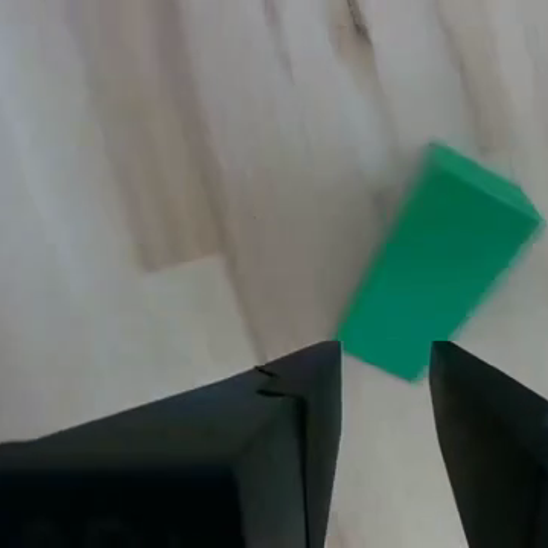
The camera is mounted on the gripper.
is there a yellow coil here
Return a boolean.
false
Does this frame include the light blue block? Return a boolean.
false
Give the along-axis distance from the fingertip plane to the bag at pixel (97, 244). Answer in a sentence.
No bag in view, so I can't say.
